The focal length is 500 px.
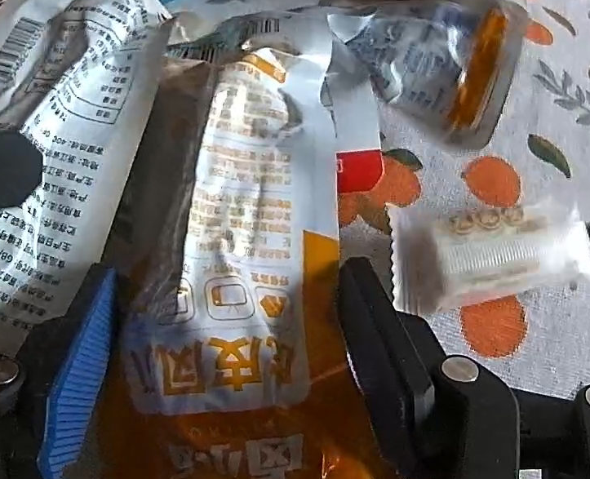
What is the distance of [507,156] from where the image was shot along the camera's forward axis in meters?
0.160

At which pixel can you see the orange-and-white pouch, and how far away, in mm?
(247, 260), 111 mm

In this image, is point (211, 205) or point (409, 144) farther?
point (409, 144)

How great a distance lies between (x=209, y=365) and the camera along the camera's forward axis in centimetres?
9.9

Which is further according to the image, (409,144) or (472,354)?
(409,144)

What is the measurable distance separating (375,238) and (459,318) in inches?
1.29

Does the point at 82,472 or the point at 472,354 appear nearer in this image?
the point at 82,472

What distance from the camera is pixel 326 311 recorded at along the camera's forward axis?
11.1cm

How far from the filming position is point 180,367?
9.9cm

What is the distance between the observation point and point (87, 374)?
0.294 feet

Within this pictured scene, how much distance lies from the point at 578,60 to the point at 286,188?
0.163 m

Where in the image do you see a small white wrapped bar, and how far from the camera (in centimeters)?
(494,251), 12.5 centimeters

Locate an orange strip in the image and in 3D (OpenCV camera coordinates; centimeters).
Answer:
(480,68), at (6.3, -5.4, 15.3)

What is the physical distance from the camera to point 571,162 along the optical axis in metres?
0.160

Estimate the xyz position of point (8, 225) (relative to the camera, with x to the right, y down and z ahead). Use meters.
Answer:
(-0.070, -0.001, 0.111)

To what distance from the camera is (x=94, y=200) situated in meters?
0.120

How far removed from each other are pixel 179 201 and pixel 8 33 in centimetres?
7.9

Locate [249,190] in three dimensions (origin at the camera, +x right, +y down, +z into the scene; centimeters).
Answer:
(-1.1, -1.1, 11.8)

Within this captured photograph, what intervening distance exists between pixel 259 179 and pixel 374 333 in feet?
0.155

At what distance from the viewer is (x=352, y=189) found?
146mm
